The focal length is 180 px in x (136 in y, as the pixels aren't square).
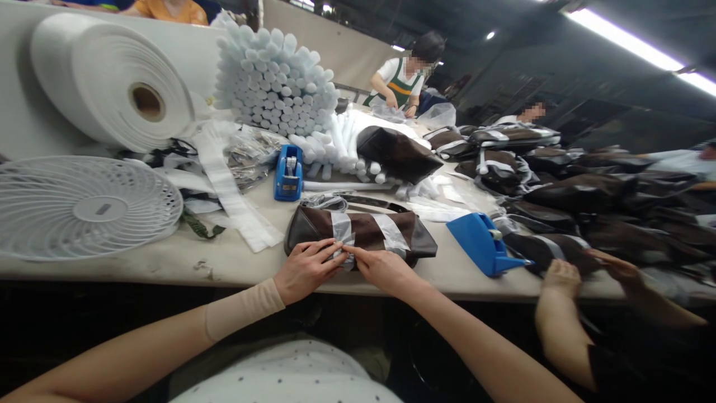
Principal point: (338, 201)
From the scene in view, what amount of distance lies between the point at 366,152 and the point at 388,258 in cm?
44.0

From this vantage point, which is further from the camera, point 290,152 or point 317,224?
point 290,152

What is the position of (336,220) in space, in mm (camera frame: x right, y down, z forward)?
(-4, 57, 405)

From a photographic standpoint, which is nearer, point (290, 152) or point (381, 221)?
point (381, 221)

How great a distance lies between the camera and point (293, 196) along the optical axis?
47.6 cm

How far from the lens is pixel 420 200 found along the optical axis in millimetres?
651

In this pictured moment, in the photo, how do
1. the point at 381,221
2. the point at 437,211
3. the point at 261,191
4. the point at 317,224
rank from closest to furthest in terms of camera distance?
the point at 317,224, the point at 381,221, the point at 261,191, the point at 437,211

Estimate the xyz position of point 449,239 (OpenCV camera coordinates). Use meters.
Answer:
(0.340, 0.153, 0.549)

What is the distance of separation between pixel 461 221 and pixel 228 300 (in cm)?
64.4

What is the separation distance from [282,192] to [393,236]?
11.95 inches

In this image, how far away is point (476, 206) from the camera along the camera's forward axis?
29.31 inches

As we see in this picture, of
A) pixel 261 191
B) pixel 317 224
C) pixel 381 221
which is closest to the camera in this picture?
pixel 317 224

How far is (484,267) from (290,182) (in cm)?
59.5

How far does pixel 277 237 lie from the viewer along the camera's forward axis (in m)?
0.396

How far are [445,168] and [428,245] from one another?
75.1 centimetres

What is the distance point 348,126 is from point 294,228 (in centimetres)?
55.6

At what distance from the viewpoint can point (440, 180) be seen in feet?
2.722

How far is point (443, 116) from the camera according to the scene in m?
1.560

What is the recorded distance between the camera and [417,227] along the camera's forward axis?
45.4cm

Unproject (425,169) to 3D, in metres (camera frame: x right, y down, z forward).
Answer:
(0.282, -0.140, 0.583)

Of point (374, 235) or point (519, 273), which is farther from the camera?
point (519, 273)

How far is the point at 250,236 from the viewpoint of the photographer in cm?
37.7

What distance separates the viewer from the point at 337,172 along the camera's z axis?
642 millimetres
